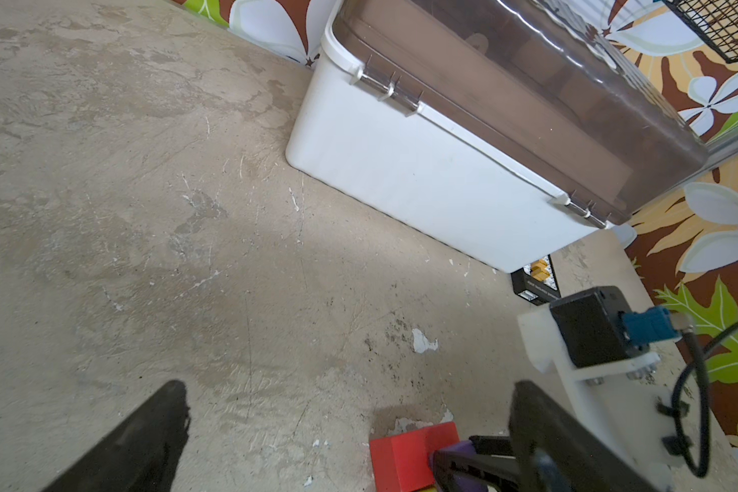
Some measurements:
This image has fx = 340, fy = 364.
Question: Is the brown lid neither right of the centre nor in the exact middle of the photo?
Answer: no

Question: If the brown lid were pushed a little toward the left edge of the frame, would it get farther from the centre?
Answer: no

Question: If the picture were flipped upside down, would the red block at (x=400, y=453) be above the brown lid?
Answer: yes

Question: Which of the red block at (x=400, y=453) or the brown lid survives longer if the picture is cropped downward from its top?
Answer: the red block

